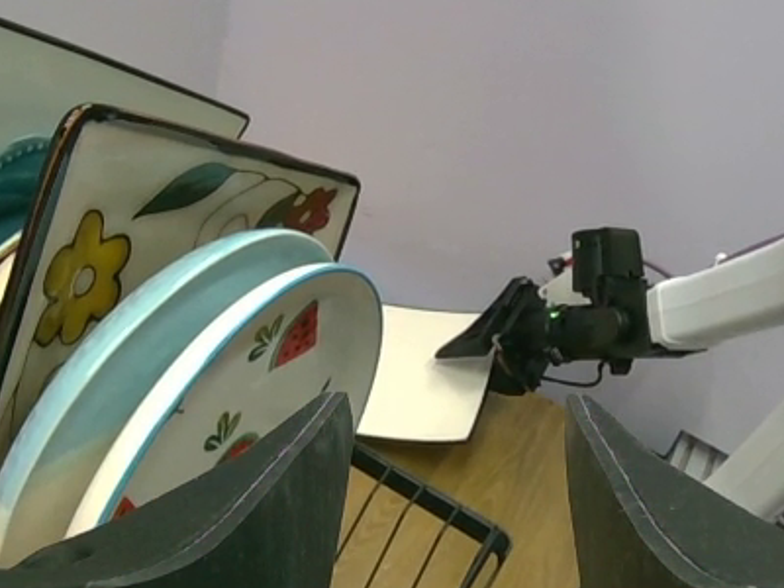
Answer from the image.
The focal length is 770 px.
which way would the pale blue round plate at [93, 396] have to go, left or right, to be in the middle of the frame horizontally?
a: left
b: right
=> b
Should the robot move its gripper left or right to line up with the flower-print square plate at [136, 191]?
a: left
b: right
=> a
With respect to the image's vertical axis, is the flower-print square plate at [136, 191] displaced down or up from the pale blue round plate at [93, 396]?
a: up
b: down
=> a
